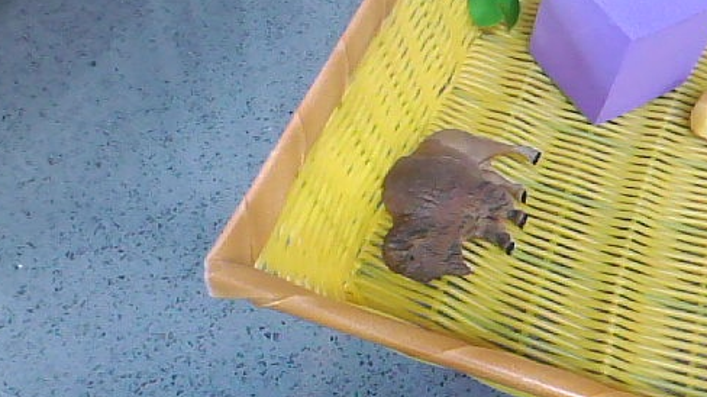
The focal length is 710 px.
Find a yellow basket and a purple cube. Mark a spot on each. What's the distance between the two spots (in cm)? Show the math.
Yellow basket: at (646, 309), depth ~ 30.1 cm
Purple cube: at (620, 34), depth ~ 31.5 cm
Difference across the image ~ 12.1 cm
Depth difference = 31.5 - 30.1 = 1.4 cm
Total distance = sqrt(difference across the image**2 + depth difference**2) = sqrt(12.1**2 + 1.4**2) = 12.2 cm
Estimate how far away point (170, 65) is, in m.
0.377
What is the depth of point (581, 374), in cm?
28.2
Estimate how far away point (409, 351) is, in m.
0.224
